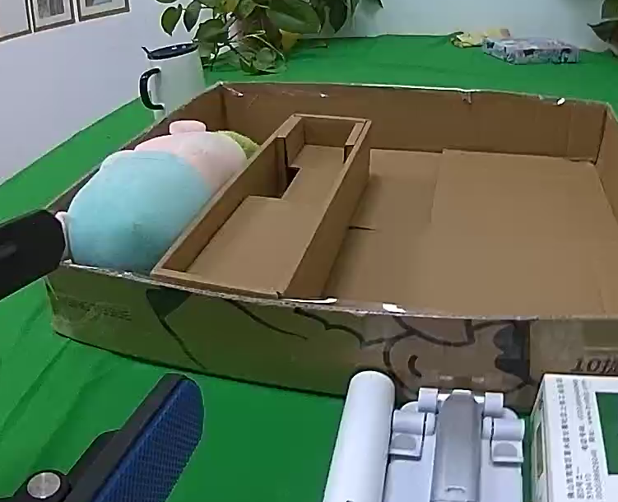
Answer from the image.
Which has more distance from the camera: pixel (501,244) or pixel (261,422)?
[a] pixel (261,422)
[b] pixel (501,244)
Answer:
[b]
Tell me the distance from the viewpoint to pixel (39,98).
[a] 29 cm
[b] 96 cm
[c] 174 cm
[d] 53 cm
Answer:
[c]
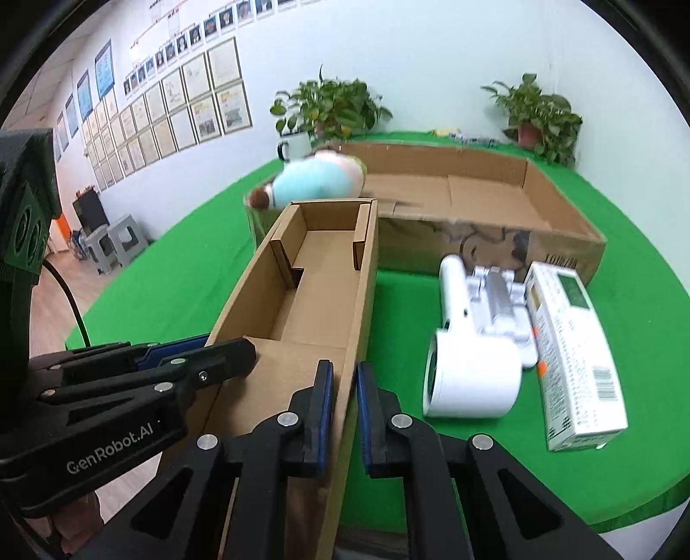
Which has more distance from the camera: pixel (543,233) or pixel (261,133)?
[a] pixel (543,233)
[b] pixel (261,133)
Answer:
[b]
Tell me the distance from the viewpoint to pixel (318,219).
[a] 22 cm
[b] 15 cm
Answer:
[a]
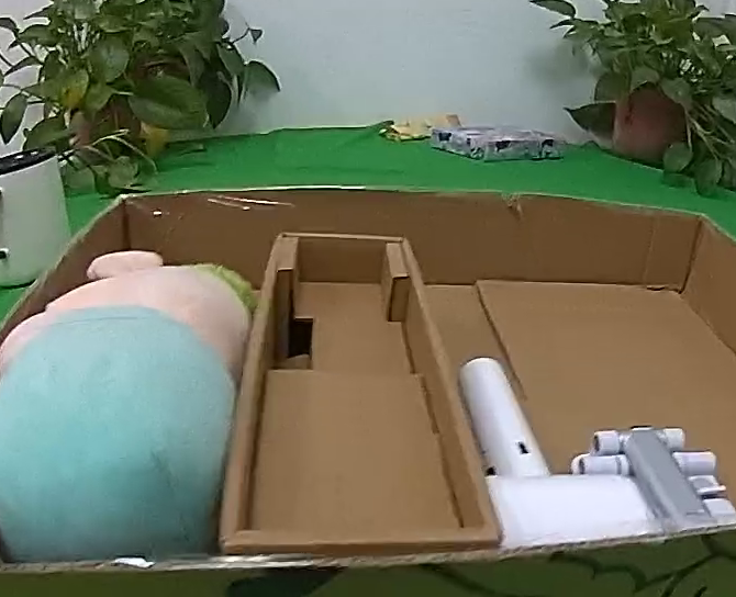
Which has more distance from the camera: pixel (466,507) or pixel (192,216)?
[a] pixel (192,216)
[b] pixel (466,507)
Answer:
[a]
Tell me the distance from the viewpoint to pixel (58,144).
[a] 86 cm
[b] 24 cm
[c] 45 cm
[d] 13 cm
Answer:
[a]
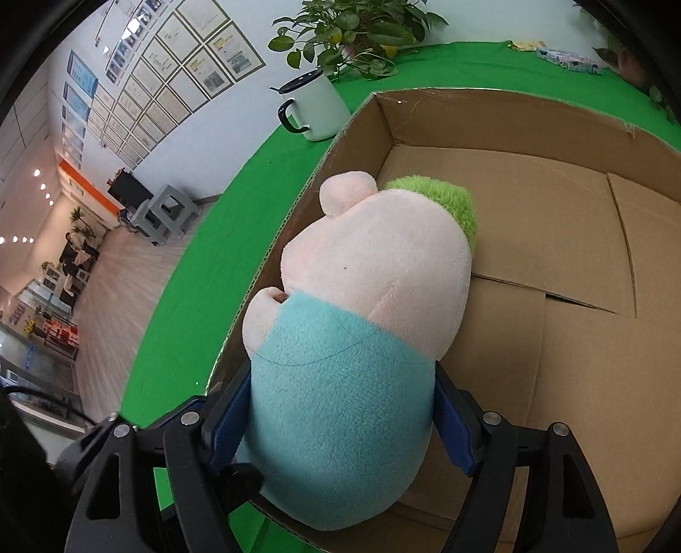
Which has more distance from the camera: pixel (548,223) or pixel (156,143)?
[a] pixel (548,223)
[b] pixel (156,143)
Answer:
[b]
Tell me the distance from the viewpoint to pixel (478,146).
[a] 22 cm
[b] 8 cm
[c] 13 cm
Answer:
[a]
